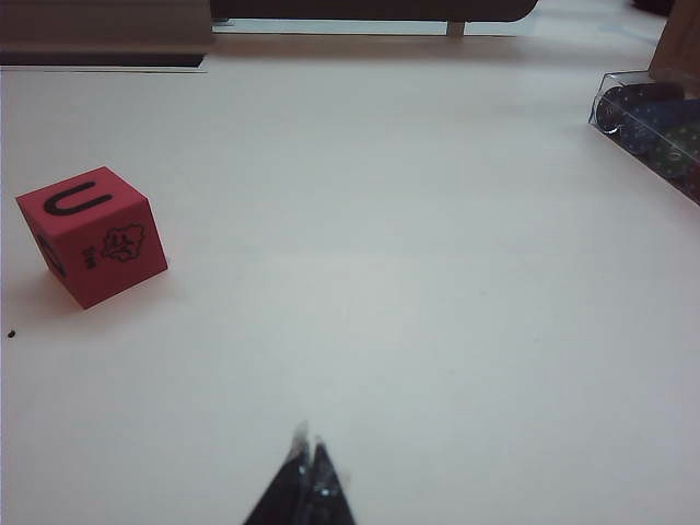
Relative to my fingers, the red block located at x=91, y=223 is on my left.
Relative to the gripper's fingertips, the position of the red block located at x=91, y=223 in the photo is higher.
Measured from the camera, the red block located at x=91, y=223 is 25.2 centimeters away.
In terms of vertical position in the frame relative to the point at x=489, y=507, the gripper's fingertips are further up.
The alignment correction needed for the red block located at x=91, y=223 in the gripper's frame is 12.8 centimeters left and 3.4 centimeters down.
